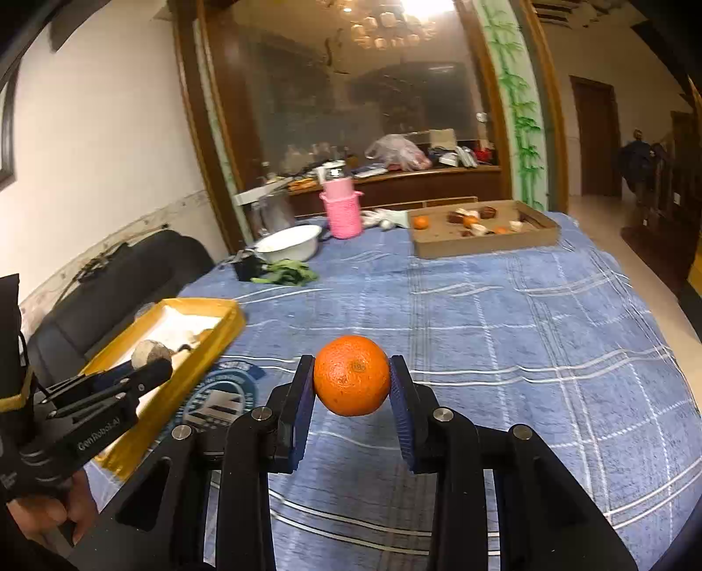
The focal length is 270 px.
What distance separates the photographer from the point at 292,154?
1.244 m

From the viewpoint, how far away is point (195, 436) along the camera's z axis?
62mm

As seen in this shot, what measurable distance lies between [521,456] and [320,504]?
166 millimetres

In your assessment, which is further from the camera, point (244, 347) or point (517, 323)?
point (244, 347)

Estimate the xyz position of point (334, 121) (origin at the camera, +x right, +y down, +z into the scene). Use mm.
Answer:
(-67, -784, 1059)

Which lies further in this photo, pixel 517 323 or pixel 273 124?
pixel 273 124

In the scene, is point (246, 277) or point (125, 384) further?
point (246, 277)

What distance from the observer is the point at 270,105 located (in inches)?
43.94

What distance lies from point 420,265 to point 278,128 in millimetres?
1209

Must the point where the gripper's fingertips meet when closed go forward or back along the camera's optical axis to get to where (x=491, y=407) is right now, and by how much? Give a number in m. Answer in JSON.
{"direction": "forward", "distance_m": 0.066}

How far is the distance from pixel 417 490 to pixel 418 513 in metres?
0.019

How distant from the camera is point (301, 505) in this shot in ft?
0.503

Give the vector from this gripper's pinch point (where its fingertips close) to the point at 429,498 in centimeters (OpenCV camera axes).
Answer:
(5.6, 10.8, 1.4)

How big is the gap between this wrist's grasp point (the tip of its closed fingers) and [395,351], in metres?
0.169

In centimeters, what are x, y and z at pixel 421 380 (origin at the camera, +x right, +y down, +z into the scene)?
(7.1, 8.4, 24.5)

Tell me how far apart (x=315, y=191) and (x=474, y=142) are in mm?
709

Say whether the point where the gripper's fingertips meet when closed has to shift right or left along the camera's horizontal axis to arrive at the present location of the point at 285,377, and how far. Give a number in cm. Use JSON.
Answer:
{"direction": "left", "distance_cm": 7.2}

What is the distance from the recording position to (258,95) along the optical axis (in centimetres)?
109.9

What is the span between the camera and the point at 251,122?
3.939ft

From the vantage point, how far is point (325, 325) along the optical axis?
35.5cm

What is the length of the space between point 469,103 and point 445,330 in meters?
1.041

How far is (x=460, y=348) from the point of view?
267 millimetres

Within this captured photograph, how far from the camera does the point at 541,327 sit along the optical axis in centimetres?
25.2

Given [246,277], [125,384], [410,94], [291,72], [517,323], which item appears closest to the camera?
[125,384]

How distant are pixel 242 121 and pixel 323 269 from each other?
3.946 feet

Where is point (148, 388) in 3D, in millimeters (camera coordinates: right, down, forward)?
(-139, 66, 140)

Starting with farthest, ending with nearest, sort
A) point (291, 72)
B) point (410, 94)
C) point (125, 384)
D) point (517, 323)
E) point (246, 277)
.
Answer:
point (291, 72)
point (410, 94)
point (246, 277)
point (517, 323)
point (125, 384)
